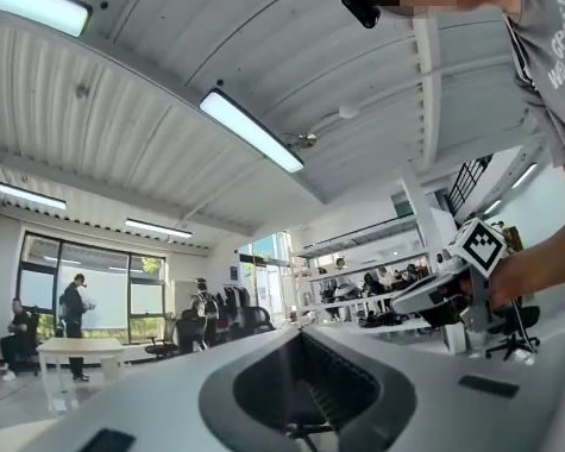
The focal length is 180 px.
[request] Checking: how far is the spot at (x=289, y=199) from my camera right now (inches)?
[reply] 129.3 in
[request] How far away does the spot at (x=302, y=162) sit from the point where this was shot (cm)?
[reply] 192.7 cm
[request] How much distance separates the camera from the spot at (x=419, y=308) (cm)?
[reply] 19.6 cm
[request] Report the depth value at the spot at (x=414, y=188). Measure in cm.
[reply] 233.0 cm
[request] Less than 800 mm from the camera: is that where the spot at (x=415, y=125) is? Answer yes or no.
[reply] no
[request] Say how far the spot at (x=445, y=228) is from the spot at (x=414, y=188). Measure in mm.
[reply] 2845 mm
